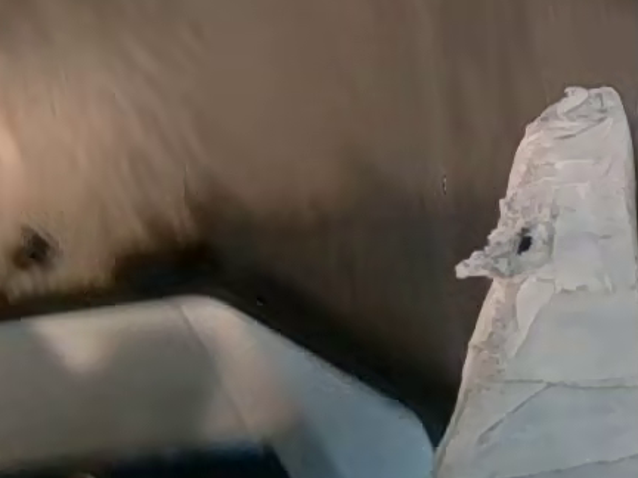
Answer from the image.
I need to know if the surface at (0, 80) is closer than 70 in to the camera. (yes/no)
yes
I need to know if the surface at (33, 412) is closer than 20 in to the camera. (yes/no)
no
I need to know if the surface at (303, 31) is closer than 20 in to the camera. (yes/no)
no
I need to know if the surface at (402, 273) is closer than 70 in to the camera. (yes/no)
yes
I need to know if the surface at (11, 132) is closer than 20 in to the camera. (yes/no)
no
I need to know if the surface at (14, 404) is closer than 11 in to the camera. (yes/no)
no
